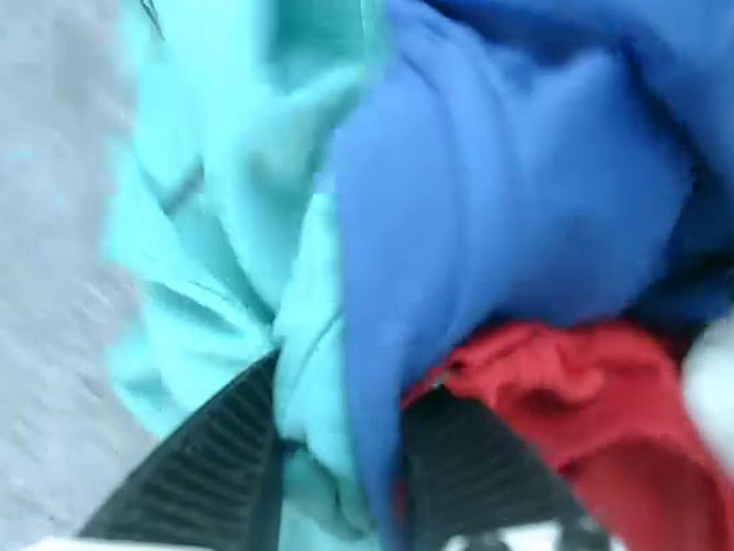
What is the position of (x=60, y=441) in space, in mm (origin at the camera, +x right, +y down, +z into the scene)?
(-99, 54, 202)

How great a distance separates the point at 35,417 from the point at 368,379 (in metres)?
0.150

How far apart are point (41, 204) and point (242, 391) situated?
0.400ft

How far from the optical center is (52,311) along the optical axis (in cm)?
19.8

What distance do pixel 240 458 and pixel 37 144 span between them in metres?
0.143

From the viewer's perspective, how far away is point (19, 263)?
0.644 feet

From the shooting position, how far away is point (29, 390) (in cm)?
20.1

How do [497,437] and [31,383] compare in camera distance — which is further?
[31,383]

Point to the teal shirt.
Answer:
(217, 137)

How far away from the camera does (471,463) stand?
95 millimetres

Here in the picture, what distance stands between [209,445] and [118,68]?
0.135 meters

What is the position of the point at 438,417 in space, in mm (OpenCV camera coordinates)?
(13, 25, 108)

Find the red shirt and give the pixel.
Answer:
(582, 396)

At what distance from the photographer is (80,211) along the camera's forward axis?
0.193 meters

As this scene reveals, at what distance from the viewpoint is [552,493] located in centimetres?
8.7

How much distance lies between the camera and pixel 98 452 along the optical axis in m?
0.201

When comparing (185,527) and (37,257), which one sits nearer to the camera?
(185,527)

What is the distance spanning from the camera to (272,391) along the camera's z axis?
113mm

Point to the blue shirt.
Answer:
(542, 178)

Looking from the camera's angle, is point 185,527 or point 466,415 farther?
point 466,415
